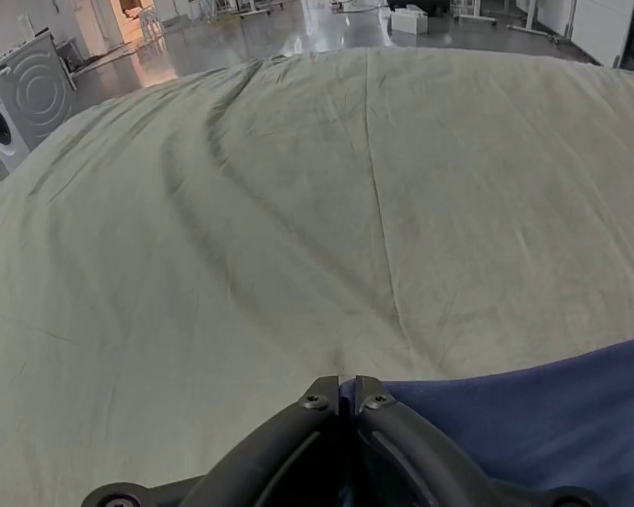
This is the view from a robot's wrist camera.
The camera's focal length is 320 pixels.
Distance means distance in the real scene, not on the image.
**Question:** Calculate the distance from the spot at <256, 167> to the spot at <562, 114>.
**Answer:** I'd say 43.5cm.

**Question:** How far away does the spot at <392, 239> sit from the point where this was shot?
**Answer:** The spot at <392, 239> sits about 24.6cm away.

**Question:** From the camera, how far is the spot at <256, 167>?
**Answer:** Estimated at 33.6cm.

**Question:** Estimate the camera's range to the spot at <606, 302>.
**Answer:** Estimated at 17.4cm.

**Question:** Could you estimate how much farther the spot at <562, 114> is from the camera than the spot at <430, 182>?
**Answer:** 6.0cm behind.

